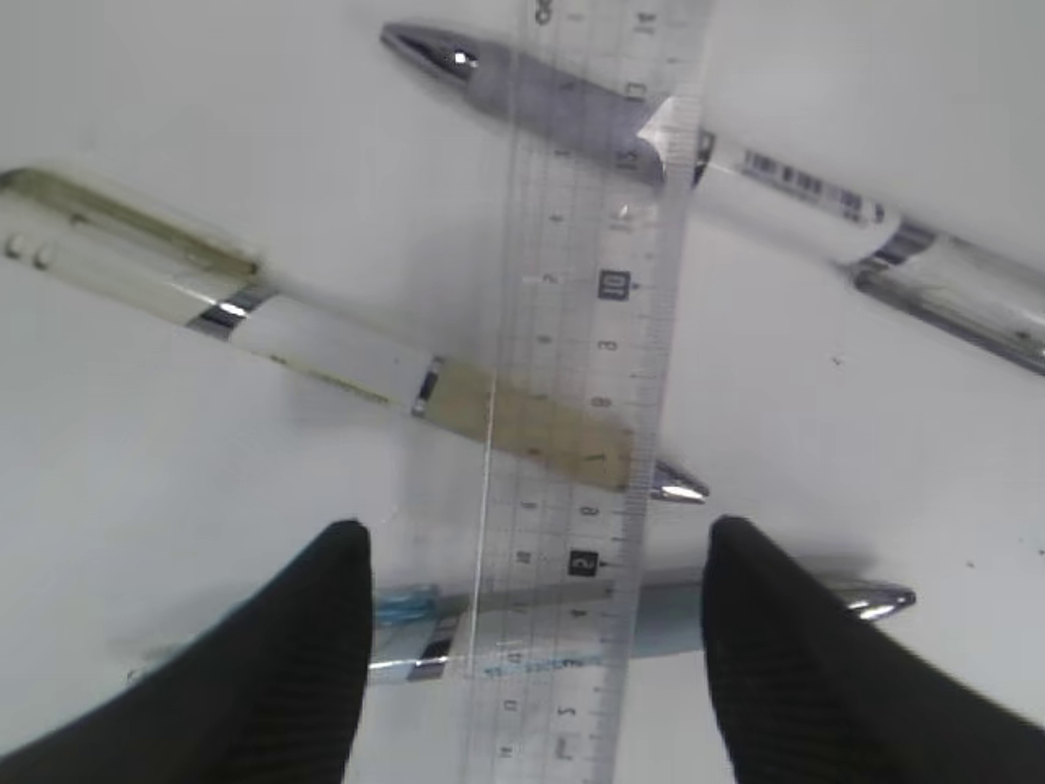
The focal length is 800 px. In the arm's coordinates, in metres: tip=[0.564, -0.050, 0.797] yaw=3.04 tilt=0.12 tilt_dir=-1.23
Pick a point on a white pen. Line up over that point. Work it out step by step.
White pen: pixel (351, 361)
Spot straight below the gripper: (542, 514)
Gap right in the image ~ -0.031 m
Gap up in the image ~ 0.028 m
Image right, in the arm's axes = (cos(yaw), sin(yaw)) = (cos(3.04), sin(3.04)) = (-0.995, 0.101)
Image up, in the arm's axes = (-sin(yaw), cos(yaw)) = (-0.101, -0.995)
Move = gap right * image right + gap up * image up = -0.031 * (-0.995, 0.101) + 0.028 * (-0.101, -0.995) = (0.028, -0.031) m
New position = tip + move = (0.564, -0.050) + (0.028, -0.031) = (0.592, -0.081) m
Distance to move = sqrt(0.028**2 + (-0.031)**2) = 0.042 m
Already lined up (within 0.02 m)? 0.042 >= 0.02, so no
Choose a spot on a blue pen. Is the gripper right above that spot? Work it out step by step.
Blue pen: pixel (539, 628)
Spot straight below the gripper: (542, 514)
Gap right in the image ~ 0.000 m
Gap up in the image ~ -0.021 m
Image right, in the arm's axes = (cos(yaw), sin(yaw)) = (cos(3.04), sin(3.04)) = (-0.995, 0.101)
Image up, in the arm's axes = (-sin(yaw), cos(yaw)) = (-0.101, -0.995)
Move = gap right * image right + gap up * image up = 0.000 * (-0.995, 0.101) + (-0.021) * (-0.101, -0.995) = (0.002, 0.021) m
New position = tip + move = (0.564, -0.050) + (0.002, 0.021) = (0.566, -0.029) m
Distance to move = sqrt(0.002**2 + 0.021**2) = 0.021 m
Lined up (within 0.02 m)? 0.021 >= 0.02, so no
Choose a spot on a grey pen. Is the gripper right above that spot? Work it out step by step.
Grey pen: pixel (564, 106)
Spot straight below the gripper: (542, 514)
Gap right in the image ~ 0.003 m
Gap up in the image ~ 0.069 m
Image right, in the arm's axes = (cos(yaw), sin(yaw)) = (cos(3.04), sin(3.04)) = (-0.995, 0.101)
Image up, in the arm's axes = (-sin(yaw), cos(yaw)) = (-0.101, -0.995)
Move = gap right * image right + gap up * image up = 0.003 * (-0.995, 0.101) + 0.069 * (-0.101, -0.995) = (-0.010, -0.068) m
New position = tip + move = (0.564, -0.050) + (-0.010, -0.068) = (0.554, -0.118) m
Distance to move = sqrt((-0.010)**2 + (-0.068)**2) = 0.069 m
Lined up (within 0.02 m)? 0.069 >= 0.02, so no
